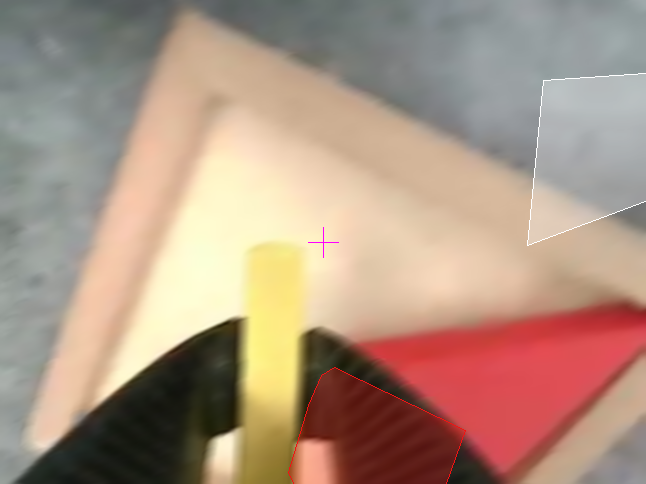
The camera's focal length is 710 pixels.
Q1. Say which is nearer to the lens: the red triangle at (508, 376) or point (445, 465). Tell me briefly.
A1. Between the red triangle at (508, 376) and point (445, 465), the lens is nearest to point (445, 465).

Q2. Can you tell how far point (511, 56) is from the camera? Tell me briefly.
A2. Point (511, 56) appears at a camera distance of 13.3 centimetres.

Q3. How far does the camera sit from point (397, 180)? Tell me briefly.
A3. Looking through the camera, point (397, 180) is about 14.6 centimetres away.

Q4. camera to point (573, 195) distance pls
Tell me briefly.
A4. The camera sees point (573, 195) at a depth of 14.5 centimetres.

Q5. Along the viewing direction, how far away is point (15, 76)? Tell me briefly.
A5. Looking through the camera, point (15, 76) is about 14.6 centimetres away.

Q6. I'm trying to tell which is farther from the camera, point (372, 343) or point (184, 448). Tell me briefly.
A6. Between point (372, 343) and point (184, 448), the more distant from the lens is point (372, 343).

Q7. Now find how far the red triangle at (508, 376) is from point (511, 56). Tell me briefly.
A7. From point (511, 56) to the red triangle at (508, 376) it is 6.9 centimetres.

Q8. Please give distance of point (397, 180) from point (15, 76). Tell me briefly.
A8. The direct distance between point (397, 180) and point (15, 76) works out to 8.1 centimetres.

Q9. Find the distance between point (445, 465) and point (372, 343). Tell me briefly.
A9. In the real scene, point (445, 465) and point (372, 343) are separated by 7.2 centimetres, point to point.

